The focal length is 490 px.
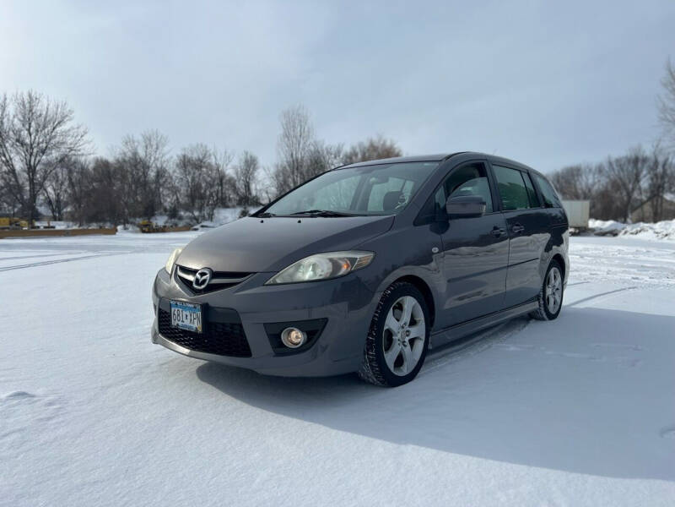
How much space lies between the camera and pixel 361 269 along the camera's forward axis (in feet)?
9.51

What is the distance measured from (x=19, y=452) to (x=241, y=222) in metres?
2.08

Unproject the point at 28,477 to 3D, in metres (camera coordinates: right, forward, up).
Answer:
(-1.31, 2.06, -0.94)

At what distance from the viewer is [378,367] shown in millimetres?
3008

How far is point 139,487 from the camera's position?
2006 mm

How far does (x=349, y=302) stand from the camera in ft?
9.21

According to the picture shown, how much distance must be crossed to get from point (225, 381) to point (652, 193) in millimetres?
80818

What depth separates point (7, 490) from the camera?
1970mm

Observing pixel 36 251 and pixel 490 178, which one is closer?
pixel 490 178

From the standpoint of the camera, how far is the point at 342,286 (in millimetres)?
2797

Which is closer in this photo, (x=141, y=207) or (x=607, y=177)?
(x=141, y=207)

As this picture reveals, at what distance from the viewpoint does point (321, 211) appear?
149 inches

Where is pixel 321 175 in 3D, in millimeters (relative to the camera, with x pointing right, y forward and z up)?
(-161, 4789, 765)

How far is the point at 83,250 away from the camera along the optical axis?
597 inches

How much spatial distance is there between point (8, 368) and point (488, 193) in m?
3.96

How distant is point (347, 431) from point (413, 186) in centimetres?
191

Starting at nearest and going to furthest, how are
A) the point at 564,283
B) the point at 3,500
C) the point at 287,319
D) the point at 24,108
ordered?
the point at 3,500
the point at 287,319
the point at 564,283
the point at 24,108

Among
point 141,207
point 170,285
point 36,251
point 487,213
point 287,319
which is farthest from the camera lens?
point 141,207

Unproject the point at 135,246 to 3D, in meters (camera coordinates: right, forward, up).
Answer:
(-7.28, 17.61, 0.26)

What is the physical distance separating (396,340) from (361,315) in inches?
16.2

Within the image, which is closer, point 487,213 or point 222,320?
point 222,320

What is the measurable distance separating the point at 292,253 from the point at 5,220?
5208cm

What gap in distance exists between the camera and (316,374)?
2801 mm
